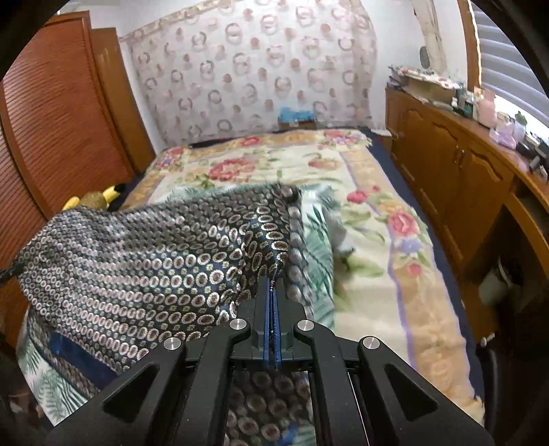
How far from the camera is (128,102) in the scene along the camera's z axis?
4.602ft

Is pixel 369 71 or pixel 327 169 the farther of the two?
pixel 369 71

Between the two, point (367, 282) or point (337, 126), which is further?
point (337, 126)

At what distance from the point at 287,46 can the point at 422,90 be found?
44.36 inches

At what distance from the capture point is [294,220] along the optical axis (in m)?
0.262

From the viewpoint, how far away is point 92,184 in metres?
0.866

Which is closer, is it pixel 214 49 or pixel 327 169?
pixel 327 169

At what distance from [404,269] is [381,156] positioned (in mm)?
687

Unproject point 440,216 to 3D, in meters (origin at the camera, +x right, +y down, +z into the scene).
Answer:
(1.073, -0.068, 1.004)

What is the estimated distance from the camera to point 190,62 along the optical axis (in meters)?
1.402

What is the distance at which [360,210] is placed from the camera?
0.654 meters

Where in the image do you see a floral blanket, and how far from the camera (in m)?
[395, 240], 0.539 m

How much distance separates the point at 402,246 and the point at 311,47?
5.625ft

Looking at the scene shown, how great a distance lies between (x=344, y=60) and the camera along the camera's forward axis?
1.279 m

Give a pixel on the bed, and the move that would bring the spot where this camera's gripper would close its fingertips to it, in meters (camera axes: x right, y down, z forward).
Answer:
[377, 213], offset (0.360, -0.082, 0.505)

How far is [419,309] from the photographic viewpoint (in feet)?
1.224

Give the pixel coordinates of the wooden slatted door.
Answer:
(51,120)

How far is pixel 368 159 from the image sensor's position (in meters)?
0.911

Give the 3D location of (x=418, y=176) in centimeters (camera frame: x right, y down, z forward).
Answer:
(109.2, -37.0, 123.6)

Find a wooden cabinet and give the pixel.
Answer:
(446, 165)

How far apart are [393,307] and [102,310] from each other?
1.820 feet
